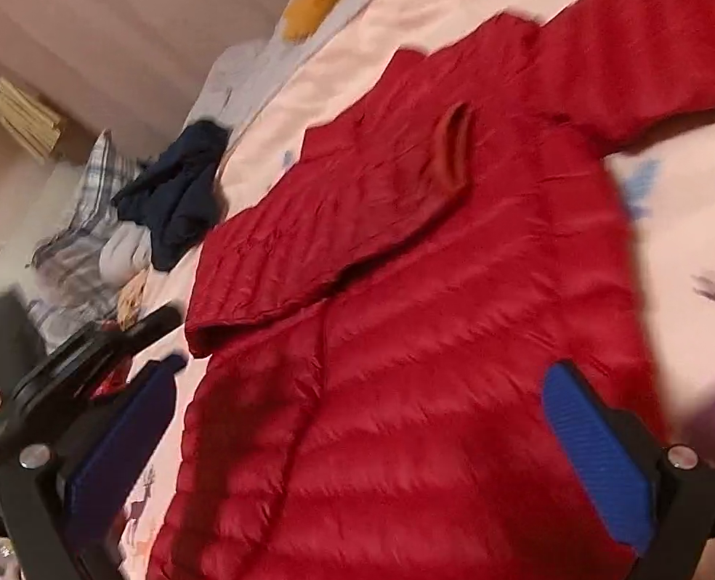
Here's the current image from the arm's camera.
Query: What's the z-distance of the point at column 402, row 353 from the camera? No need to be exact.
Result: About 23 cm
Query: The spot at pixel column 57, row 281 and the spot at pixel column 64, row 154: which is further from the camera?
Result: The spot at pixel column 64, row 154
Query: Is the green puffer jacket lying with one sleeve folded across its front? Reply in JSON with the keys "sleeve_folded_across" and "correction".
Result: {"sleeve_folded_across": true, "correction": "The puffer jacket is red, not green."}
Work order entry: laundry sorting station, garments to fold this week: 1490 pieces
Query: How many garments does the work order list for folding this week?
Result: The work order lists 1490 pieces for folding this week.
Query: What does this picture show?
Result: A red quilted puffer jacket lies on a pale pink bed sheet with one sleeve folded across it, seen between a gripper's blue-padded fingers, with other clothes or fabrics piled in the background.
